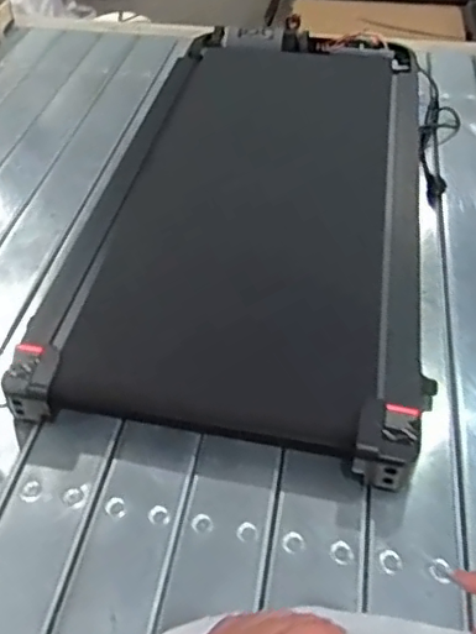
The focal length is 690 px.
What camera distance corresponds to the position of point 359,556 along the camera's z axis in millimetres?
747

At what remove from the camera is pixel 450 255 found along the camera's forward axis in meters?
1.10

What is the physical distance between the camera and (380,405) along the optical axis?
31.43 inches

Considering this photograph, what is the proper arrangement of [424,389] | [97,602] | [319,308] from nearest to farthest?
[97,602], [424,389], [319,308]

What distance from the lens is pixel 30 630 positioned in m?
0.68

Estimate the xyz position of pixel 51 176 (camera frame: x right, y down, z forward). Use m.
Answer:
(-0.359, -0.271, 1.293)

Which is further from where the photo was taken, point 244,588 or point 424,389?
point 424,389

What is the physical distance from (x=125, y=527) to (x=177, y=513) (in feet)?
0.19

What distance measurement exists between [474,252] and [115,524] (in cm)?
69.1

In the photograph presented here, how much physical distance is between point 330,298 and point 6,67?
3.687 feet

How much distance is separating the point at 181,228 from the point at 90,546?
22.79 inches

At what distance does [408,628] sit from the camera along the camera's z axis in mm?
546

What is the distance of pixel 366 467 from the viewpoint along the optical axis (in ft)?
2.55

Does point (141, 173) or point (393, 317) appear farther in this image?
point (141, 173)

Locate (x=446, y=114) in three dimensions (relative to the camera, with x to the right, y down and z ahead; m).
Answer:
(0.429, -0.420, 1.442)

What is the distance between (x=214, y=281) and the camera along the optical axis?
1.07 metres

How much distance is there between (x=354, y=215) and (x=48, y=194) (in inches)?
21.51

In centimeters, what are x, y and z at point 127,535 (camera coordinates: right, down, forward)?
(-12.2, 23.9, 76.5)

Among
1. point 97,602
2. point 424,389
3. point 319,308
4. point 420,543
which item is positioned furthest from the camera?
point 319,308

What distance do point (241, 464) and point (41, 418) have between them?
24.9 centimetres

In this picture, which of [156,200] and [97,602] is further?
[156,200]

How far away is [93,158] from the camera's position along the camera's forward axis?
1.29 meters

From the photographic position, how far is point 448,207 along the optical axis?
47.51 inches
